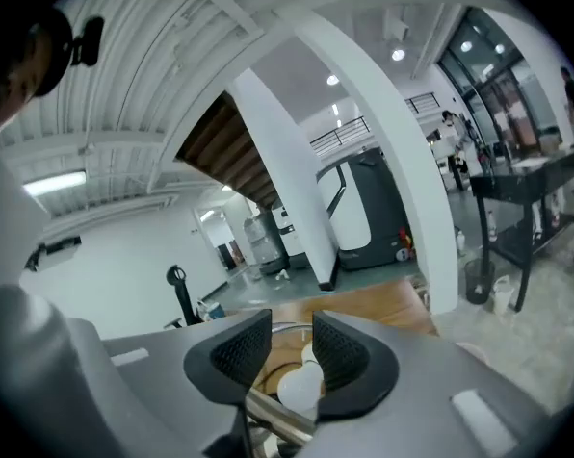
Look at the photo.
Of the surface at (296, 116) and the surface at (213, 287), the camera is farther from the surface at (296, 116).
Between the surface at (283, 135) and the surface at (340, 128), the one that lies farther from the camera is the surface at (340, 128).
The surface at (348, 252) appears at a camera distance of 128 centimetres.
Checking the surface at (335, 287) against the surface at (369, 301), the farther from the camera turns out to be the surface at (335, 287).
